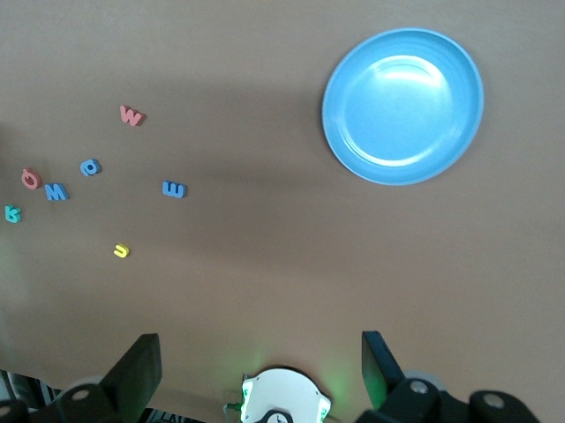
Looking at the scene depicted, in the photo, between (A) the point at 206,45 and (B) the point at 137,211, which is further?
(B) the point at 137,211

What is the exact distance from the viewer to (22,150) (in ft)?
1.988

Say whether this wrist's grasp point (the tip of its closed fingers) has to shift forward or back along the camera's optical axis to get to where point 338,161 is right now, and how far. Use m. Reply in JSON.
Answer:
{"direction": "forward", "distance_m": 0.340}

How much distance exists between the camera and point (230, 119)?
1.671 ft

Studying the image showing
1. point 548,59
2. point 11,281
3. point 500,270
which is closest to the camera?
point 548,59

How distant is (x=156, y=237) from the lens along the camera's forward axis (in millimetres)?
625

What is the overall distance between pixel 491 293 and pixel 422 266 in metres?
0.117

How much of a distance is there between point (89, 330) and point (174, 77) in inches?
24.08

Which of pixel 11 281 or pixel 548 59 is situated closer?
pixel 548 59

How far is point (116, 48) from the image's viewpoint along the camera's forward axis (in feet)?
1.639

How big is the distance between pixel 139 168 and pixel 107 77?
14.7cm

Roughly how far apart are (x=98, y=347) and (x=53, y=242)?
0.913 feet

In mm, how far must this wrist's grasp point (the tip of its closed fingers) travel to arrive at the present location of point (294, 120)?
382

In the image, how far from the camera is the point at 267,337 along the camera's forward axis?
67.1cm

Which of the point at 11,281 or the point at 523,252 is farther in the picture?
the point at 11,281

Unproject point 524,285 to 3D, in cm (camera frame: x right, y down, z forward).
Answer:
(37.1, 11.3, 52.2)

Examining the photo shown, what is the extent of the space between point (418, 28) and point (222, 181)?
34.3 cm

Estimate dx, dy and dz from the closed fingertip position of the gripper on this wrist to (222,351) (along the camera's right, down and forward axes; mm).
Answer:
(-120, 230, 547)

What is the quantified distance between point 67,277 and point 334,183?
0.597m

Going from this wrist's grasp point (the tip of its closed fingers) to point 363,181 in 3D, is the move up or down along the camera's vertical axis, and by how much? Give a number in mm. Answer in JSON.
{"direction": "up", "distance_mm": 107}

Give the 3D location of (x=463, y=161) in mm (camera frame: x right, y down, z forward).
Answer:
(245, -71, 467)

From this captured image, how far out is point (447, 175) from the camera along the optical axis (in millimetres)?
479

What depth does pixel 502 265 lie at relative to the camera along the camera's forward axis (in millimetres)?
516

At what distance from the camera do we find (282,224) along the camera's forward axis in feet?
1.849

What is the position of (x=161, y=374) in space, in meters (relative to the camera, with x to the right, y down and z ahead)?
(-0.056, 0.073, 0.153)

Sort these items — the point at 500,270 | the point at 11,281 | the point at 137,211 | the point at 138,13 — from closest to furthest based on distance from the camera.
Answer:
the point at 138,13, the point at 500,270, the point at 137,211, the point at 11,281

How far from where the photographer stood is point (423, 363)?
2.036 ft
